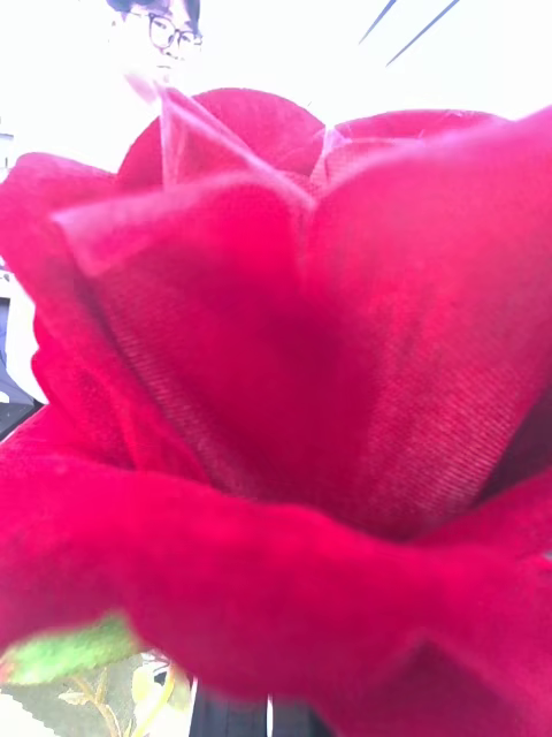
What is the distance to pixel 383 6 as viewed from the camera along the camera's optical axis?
294.8 centimetres

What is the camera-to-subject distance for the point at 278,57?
11.255ft

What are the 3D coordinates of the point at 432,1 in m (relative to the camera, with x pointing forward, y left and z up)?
(2.821, -1.009, 2.323)

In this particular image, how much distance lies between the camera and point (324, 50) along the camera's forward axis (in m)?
3.459

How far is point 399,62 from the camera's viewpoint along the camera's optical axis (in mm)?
3502

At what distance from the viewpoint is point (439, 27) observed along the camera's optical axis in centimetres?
303.8

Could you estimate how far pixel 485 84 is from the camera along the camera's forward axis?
320.2 cm

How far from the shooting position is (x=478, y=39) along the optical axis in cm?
303.2

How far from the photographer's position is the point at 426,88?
11.759 feet

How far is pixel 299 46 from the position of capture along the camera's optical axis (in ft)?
11.175
